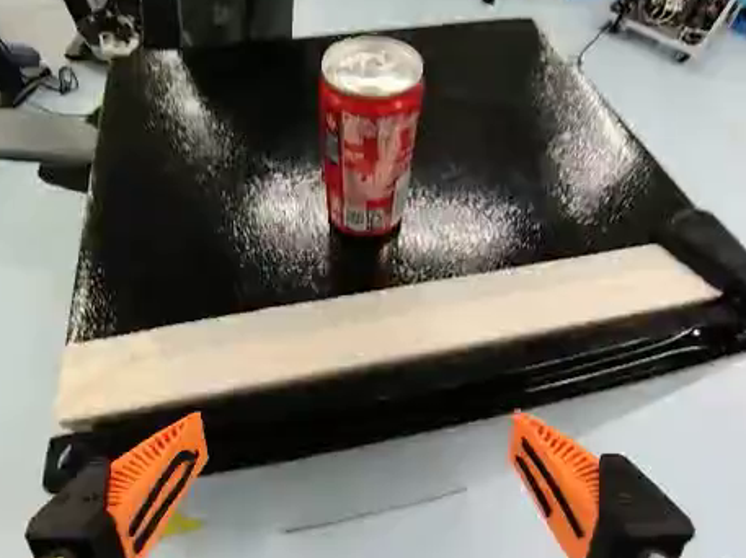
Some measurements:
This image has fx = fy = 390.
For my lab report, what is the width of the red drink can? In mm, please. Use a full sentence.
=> The red drink can is approximately 55 millimeters in width.
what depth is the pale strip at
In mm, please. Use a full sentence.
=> The range from the camera to the pale strip is 246 millimeters.
